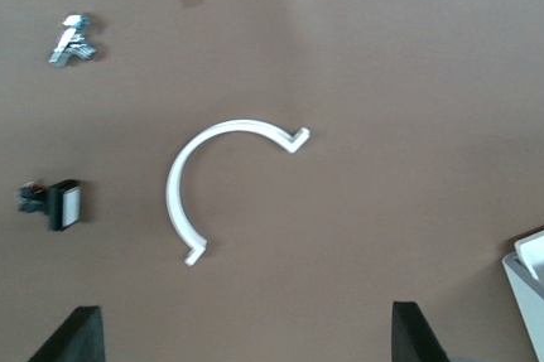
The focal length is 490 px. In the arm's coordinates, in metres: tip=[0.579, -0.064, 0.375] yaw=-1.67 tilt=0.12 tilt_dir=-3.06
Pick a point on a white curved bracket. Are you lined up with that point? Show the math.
White curved bracket: pixel (269, 130)
Spot straight below the gripper: (263, 115)
Error right in the image ≈ 0.006 m
Error up in the image ≈ -0.013 m
Image right, in the arm's axes = (cos(yaw), sin(yaw)) = (cos(-1.67), sin(-1.67)) = (-0.099, -0.995)
Image up, in the arm's axes = (-sin(yaw), cos(yaw)) = (0.995, -0.099)
Move = error right × image right + error up × image up = 0.006 × (-0.099, -0.995) + (-0.013) × (0.995, -0.099) = (-0.014, -0.005) m
Goal = tip + move = (0.579, -0.064) + (-0.014, -0.005) = (0.565, -0.069) m
Length of the move = √((-0.014)² + (-0.005)²) = 0.015 m
Lined up (within 0.02 m)? 0.015 < 0.02, so yes
